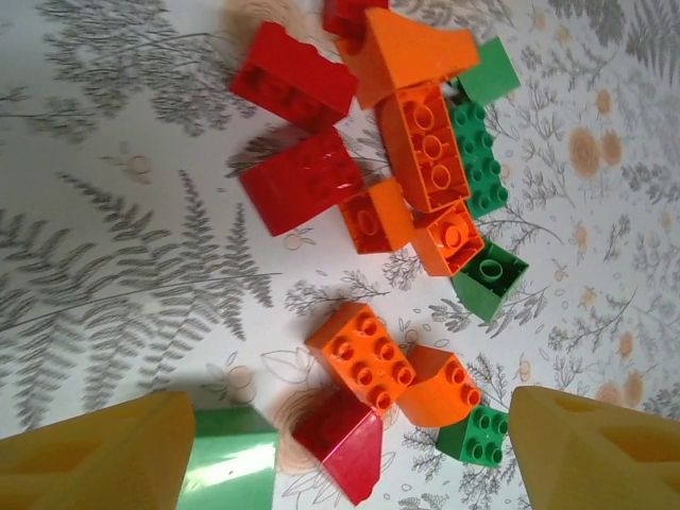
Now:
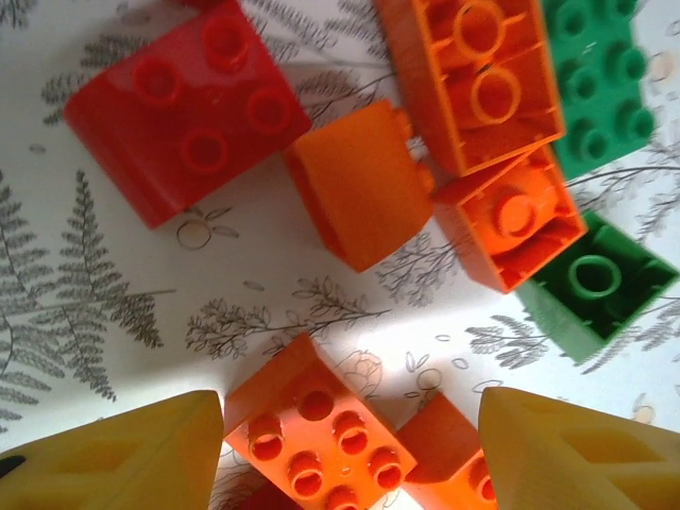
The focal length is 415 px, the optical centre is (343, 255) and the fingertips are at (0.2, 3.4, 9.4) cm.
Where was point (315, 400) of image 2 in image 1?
[368, 327]
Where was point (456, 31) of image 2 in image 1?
[423, 147]
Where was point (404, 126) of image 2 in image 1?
[400, 190]
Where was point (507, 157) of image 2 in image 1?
[447, 205]
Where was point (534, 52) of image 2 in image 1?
[455, 159]
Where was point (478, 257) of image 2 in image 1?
[437, 257]
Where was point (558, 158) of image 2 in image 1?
[468, 208]
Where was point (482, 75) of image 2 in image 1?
[434, 167]
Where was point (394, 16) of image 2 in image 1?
[392, 138]
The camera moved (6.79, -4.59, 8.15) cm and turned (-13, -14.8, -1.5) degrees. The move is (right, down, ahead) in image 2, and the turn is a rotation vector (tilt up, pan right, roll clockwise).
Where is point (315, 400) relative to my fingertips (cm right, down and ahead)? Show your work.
Same point in image 1: (368, 327)
Lens distortion: small
Corrected for the turn = (368, 327) rotated by (13, 14.8, 1.5) degrees = (478, 235)
Shift in y = 235 − 400 = -165 px
Pixels from centre = 235 − 255 = -20 px
Depth = (focal length × move down − pixels from centre × move ahead) / shift = (415 × (-4.59) − (-20) × 8.15) / (-165) = (-1904.85 − (-163)) / (-165) = -1741.85 / (-165) = 10.6 cm
Right of the camera = (x − centre x) × depth / focal length = (315 − 343) × 10.6 / 415 = -0.7 cm
Down from the camera = (y − centre y) × depth / focal length = (400 − 255) × 10.6 / 415 = 3.7 cm
Offset = (right, down, depth) − fingertips = (-0.7, 3.7, 10.6) − (0.2, 3.4, 9.4) = (-0.9, 0.3, 1.2) cm
Is that point where the fingertips would close? maybe
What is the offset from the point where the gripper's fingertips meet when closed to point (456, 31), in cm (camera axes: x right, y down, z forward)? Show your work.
Same point in image 1: (423, 147)
Lens distortion: small
Corrected for the turn = (423, 147) rotated by (13, 14.8, 1.5) degrees = (563, 25)
Shift in x = 563 − 456 = 107 px
Pixels from centre = 563 − 343 = 220 px
Depth = (focal length × move right − pixels from centre × move ahead) / shift = (415 × 6.79 − 220 × 8.15) / 107 = (2817.85 − 1793) / 107 = 1024.85 / 107 = 9.6 cm
Right of the camera = (x − centre x) × depth / focal length = (456 − 343) × 9.6 / 415 = 2.6 cm
Down from the camera = (y − centre y) × depth / focal length = (31 − 255) × 9.6 / 415 = -5.2 cm
Offset = (right, down, depth) − fingertips = (2.6, -5.2, 9.6) − (0.2, 3.4, 9.4) = (2.4, -8.6, 0.2) cm
Is that point where the fingertips would close? no
